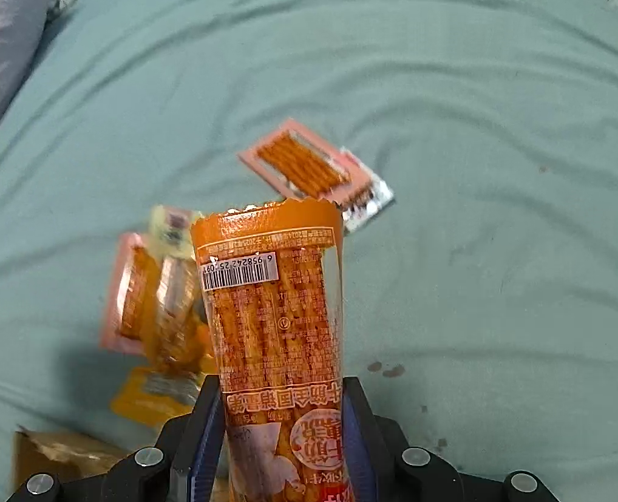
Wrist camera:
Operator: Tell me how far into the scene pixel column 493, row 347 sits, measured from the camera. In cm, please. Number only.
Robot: 23.1
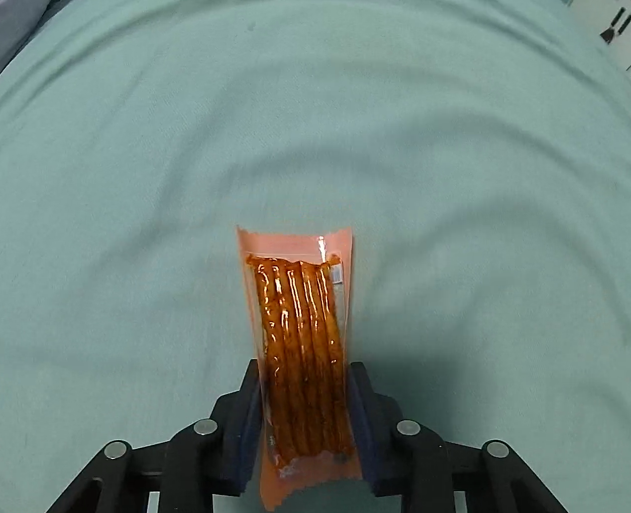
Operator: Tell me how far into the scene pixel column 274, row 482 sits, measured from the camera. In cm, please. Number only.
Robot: 9.9
